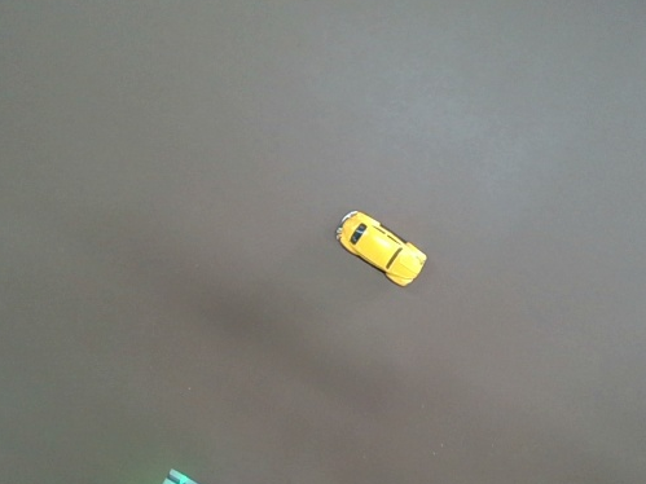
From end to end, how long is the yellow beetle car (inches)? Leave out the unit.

4.3

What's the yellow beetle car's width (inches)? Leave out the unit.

1.7

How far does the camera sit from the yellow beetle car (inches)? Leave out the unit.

22.6

